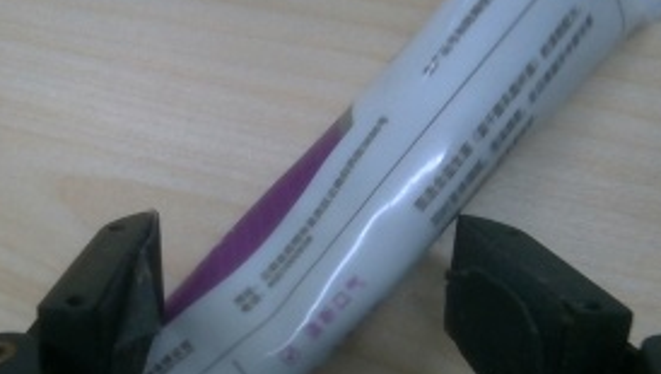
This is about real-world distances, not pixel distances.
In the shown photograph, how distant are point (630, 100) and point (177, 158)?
0.356ft

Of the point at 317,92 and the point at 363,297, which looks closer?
the point at 363,297

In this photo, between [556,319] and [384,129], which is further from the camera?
[384,129]

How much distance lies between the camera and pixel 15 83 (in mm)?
135

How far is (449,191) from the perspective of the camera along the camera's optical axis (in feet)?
0.354

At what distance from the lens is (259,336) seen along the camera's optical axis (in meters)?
0.105

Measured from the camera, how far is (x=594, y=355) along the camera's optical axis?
0.231 ft

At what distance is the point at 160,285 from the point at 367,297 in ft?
0.137

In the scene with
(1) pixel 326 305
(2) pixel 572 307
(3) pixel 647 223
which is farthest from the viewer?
(3) pixel 647 223

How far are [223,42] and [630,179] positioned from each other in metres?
0.102

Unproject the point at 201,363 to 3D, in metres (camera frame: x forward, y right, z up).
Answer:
(0.090, -0.023, -0.031)

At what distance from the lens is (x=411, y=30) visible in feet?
0.448

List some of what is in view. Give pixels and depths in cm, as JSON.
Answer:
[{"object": "tube", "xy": [469, 83], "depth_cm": 11.0}]

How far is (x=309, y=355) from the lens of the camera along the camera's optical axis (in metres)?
0.106

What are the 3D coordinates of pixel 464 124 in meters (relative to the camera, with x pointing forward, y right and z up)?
(0.110, 0.026, 0.012)

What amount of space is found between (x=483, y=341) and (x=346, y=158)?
0.046 meters

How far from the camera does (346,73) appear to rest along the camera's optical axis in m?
0.134

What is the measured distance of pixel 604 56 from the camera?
0.413 ft
